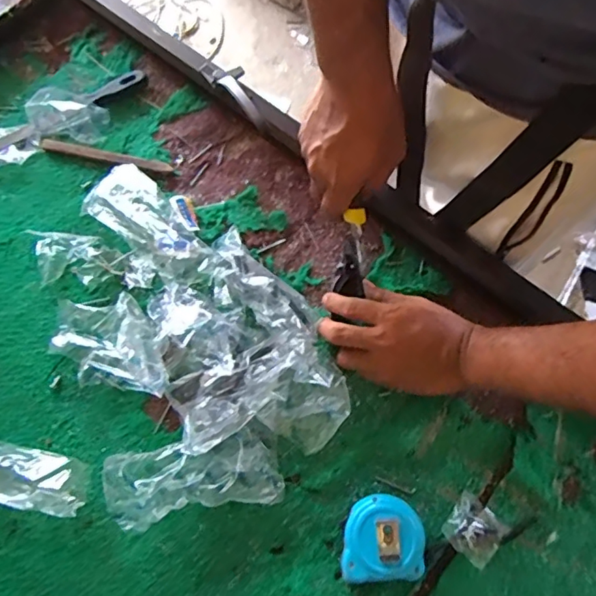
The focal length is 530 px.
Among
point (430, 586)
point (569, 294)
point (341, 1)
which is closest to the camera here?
point (341, 1)

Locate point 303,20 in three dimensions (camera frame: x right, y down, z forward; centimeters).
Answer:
(1.5, -81.5, 154.4)

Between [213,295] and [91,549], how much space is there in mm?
261

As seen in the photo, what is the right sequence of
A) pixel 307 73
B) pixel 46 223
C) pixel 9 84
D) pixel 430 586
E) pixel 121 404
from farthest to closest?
pixel 307 73 → pixel 9 84 → pixel 46 223 → pixel 121 404 → pixel 430 586

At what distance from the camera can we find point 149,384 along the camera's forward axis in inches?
18.93

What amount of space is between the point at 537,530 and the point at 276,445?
0.24 metres

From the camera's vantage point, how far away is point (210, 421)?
0.47 metres

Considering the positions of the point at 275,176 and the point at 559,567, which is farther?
the point at 275,176

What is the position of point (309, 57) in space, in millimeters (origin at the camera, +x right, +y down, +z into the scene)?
(34, -691, 1510)

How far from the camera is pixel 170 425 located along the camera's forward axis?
50.6 cm

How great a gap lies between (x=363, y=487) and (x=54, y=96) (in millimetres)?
531

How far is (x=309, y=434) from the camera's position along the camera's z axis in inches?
19.32

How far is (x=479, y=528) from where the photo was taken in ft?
1.50

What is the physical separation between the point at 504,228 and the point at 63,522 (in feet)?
1.58

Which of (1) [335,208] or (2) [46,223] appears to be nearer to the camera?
(1) [335,208]

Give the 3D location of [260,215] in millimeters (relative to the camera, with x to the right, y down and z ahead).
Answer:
(-42, -92, 581)

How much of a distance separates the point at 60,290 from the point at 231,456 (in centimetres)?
25.4

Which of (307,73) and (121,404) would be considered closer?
(121,404)

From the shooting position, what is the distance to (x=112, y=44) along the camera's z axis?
67.4 cm

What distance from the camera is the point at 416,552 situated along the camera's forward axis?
44.0 centimetres

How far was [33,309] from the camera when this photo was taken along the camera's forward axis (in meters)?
0.55

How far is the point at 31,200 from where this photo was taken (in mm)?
595

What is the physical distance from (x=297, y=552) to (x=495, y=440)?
0.21 meters
